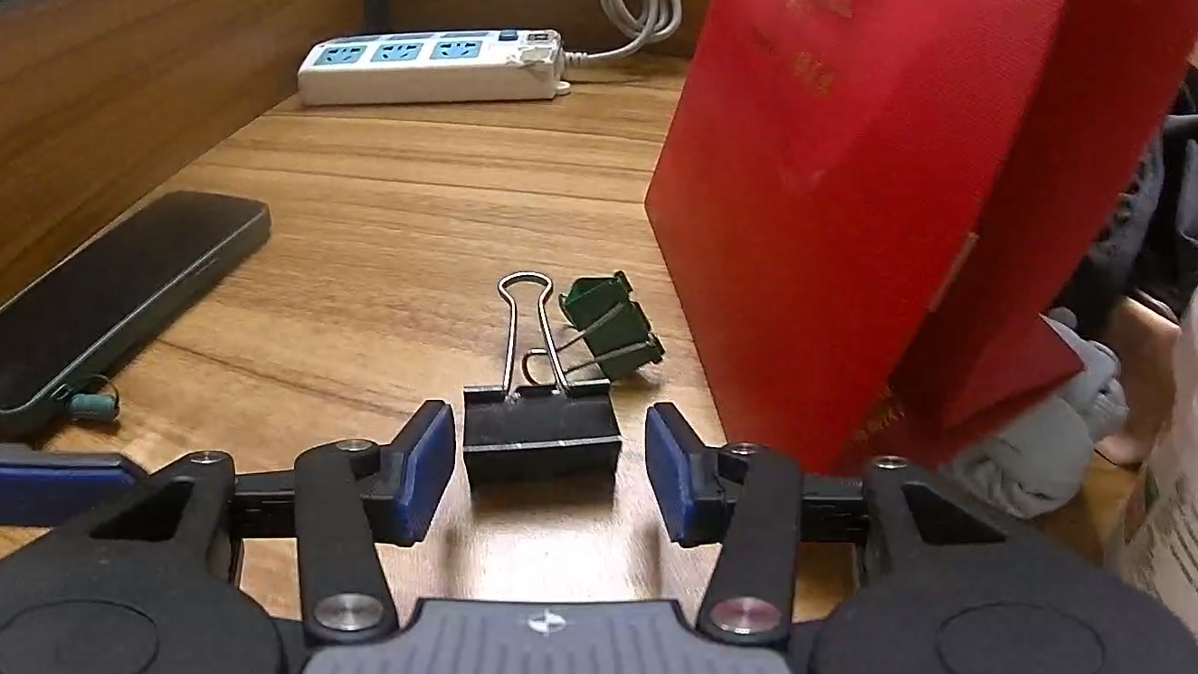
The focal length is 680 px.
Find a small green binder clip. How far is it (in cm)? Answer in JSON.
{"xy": [613, 330], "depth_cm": 22.0}
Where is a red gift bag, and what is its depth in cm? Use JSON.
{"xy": [930, 81], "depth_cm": 12.0}
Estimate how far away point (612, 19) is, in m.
0.51
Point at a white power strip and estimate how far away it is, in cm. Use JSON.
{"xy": [432, 68], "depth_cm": 45.4}
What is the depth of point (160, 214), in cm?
31.0
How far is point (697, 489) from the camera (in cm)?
9.2
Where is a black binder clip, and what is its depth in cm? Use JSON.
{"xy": [538, 434], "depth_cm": 18.1}
